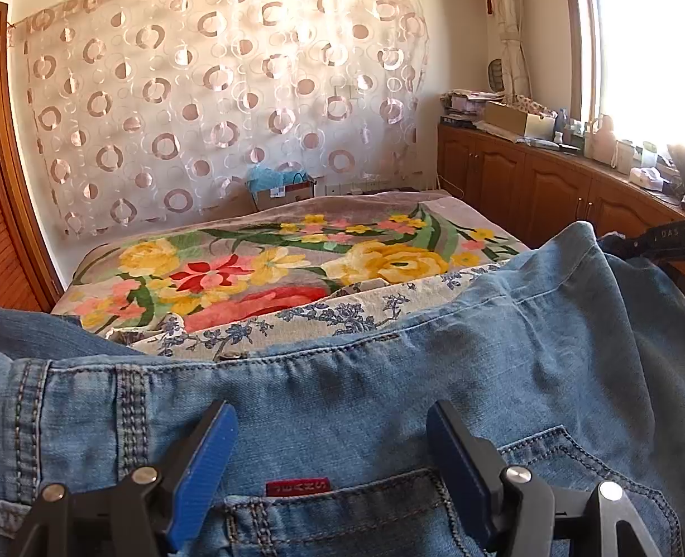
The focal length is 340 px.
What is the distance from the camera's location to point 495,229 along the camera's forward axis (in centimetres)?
107.2

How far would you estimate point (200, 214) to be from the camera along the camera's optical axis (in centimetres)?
176.3

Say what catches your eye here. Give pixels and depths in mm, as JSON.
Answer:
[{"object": "blue-and-white printed sheet", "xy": [336, 309], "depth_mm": 256}, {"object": "blue denim pants", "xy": [336, 393], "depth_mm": 134}]

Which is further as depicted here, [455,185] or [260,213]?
[455,185]

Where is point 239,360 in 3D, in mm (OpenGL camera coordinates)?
(-44, -34, -137)

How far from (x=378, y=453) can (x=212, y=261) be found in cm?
92.3

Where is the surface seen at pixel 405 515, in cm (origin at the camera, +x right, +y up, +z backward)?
(2.2, -8.0, -9.5)

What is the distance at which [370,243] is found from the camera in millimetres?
993

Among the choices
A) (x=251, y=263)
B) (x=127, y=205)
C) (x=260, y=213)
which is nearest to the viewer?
(x=251, y=263)

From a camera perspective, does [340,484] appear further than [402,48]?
No

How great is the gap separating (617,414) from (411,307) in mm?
166

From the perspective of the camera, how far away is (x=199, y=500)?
0.068 m

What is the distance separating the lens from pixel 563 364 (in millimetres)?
152

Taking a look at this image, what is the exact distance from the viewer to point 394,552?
0.278 feet

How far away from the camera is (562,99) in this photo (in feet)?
4.579

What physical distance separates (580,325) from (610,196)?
1.245 m

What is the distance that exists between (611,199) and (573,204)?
0.202m

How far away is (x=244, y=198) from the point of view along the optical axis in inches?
71.05
